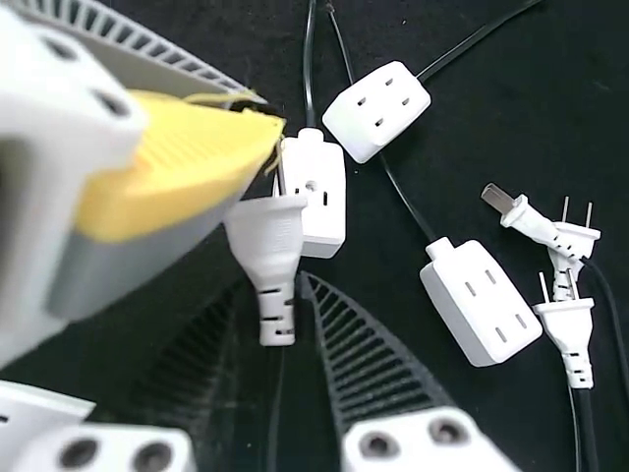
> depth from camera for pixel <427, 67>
24 centimeters
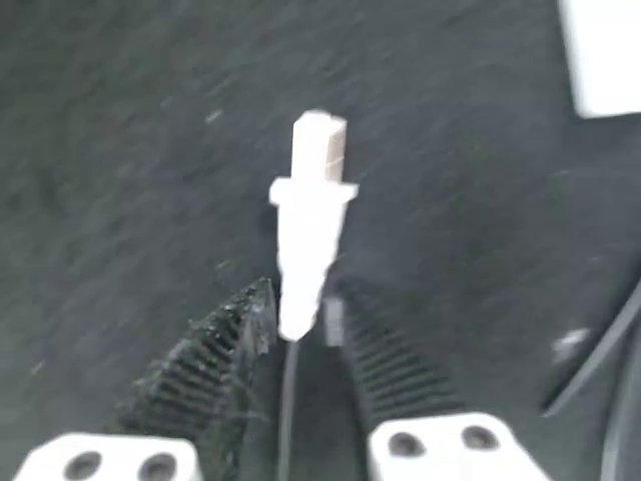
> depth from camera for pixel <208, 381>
9 centimeters
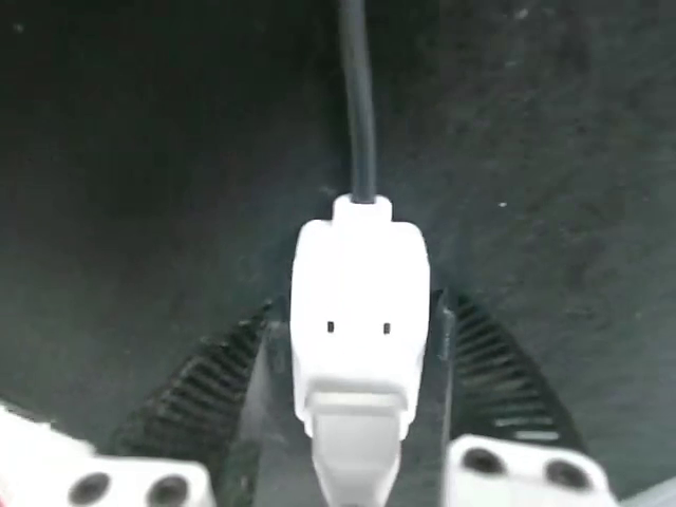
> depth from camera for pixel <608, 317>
12 centimeters
